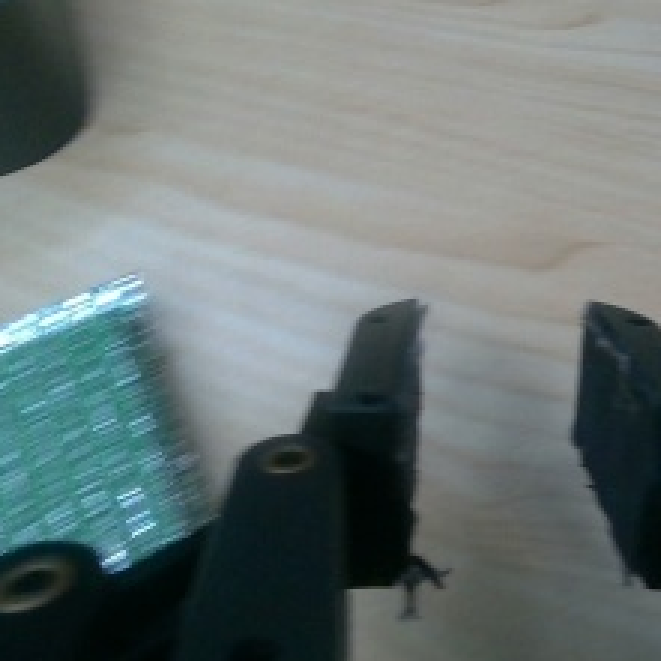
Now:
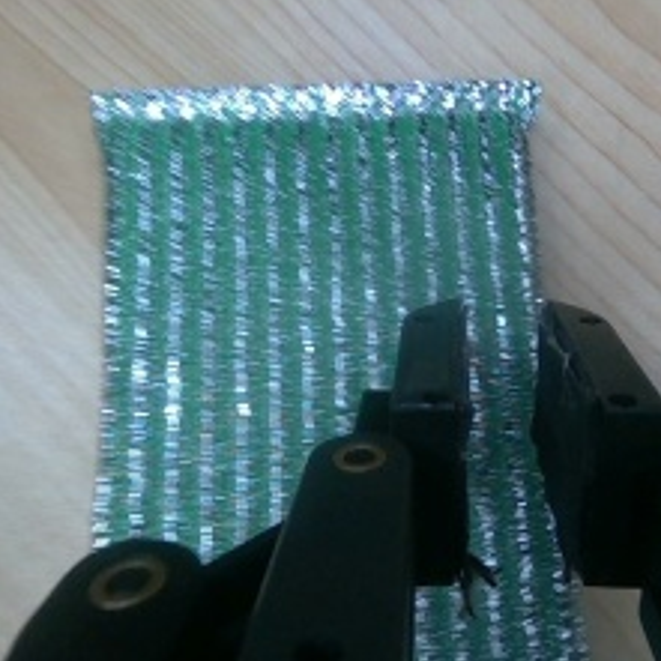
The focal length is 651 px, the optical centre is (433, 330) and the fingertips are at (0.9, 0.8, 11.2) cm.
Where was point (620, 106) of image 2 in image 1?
[244, 264]
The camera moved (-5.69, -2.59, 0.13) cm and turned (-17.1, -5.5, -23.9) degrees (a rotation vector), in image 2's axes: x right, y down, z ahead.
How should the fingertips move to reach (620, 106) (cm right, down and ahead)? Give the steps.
Same point in image 1: (244, 264)
Lens distortion: small
Corrected for the turn = (244, 264) rotated by (17.1, 5.5, 23.9) degrees = (382, -2)
Shift in x = 382 − 620 = -238 px
Pixels from centre = 382 − 433 = -51 px
Depth = (focal length × move right − pixels from centre × move ahead) ÷ shift = (651 × (-5.69) − (-51) × 0.13) ÷ (-238) = (-3704.19 − (-6.63)) ÷ (-238) = -3697.56 ÷ (-238) = 15.5 cm
Right of the camera = (x − centre x) × depth ÷ focal length = (620 − 433) × 15.5 ÷ 651 = 4.5 cm
Down from the camera = (y − centre y) × depth ÷ focal length = (106 − 330) × 15.5 ÷ 651 = -5.3 cm
From the fingertips = (right, down, depth) − fingertips = (4.5, -5.3, 15.5) − (0.9, 0.8, 11.2) = (3.6, -6.1, 4.3) cm
If I closed now, would that point be between the fingertips? no
